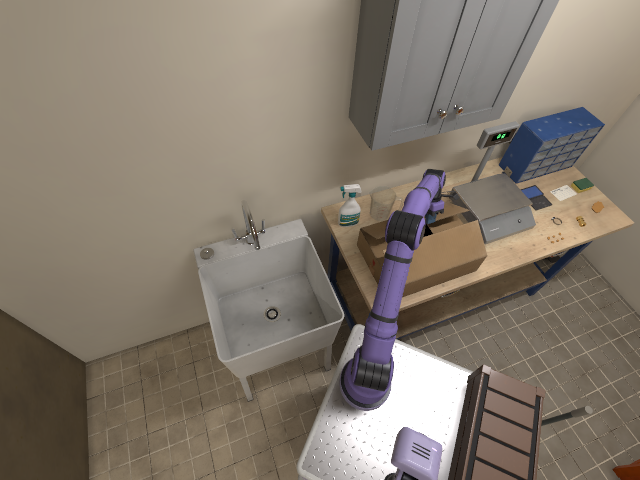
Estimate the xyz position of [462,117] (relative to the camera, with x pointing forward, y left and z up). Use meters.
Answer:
(1.478, -0.562, 0.483)

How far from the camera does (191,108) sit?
1.27 meters

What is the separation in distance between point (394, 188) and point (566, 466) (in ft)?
5.99

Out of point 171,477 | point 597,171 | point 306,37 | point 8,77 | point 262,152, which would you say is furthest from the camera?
point 597,171

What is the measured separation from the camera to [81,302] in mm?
1865

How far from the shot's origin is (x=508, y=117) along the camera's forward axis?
196.0cm

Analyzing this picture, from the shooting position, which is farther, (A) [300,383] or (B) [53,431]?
(A) [300,383]

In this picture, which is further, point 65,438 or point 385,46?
point 65,438

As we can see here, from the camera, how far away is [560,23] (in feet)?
5.18

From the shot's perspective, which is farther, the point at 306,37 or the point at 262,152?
the point at 262,152

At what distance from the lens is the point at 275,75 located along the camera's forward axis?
128.9cm

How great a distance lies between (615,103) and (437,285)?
168.6cm

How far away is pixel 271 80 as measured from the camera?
129.8cm

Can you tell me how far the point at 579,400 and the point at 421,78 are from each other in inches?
87.71

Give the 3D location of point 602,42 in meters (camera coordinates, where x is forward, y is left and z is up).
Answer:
(1.770, -1.334, 0.933)

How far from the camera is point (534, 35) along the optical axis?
4.197ft

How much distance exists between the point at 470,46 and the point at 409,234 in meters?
0.67

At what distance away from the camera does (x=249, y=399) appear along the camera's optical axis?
2211mm

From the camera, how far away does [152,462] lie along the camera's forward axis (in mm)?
2046

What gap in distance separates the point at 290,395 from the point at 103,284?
121.7cm

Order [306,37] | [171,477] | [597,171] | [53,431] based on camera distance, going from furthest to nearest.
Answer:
[597,171]
[171,477]
[53,431]
[306,37]

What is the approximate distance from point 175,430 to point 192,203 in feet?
4.52

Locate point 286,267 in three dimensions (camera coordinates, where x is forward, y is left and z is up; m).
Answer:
(2.037, 0.182, -0.149)
